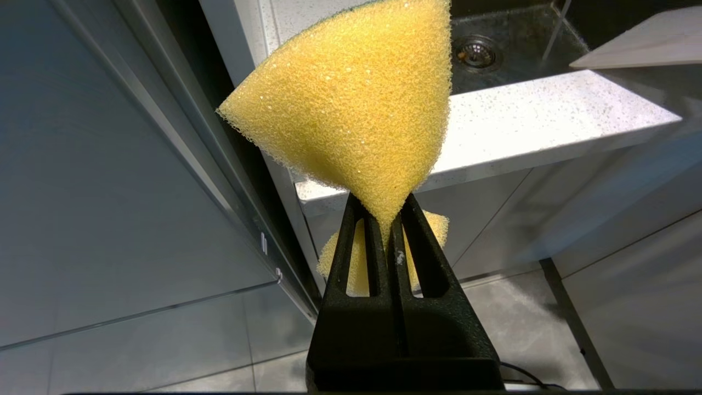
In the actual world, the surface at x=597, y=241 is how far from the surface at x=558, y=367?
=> The distance is about 37.4 cm.
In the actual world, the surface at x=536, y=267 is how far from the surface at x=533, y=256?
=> The distance is about 17.1 cm.
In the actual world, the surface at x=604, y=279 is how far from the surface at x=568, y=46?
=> The distance is about 55.2 cm.
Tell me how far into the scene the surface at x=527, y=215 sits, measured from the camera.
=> Looks like 63.0 cm.
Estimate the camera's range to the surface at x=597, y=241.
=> I'd say 83.2 cm.
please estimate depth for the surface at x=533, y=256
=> About 93.2 cm.
